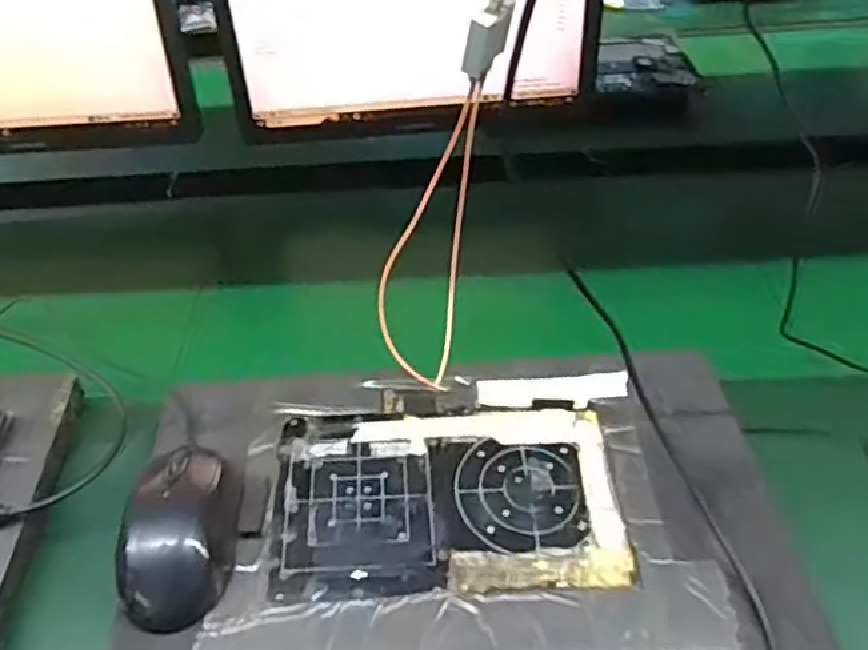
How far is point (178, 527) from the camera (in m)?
0.454
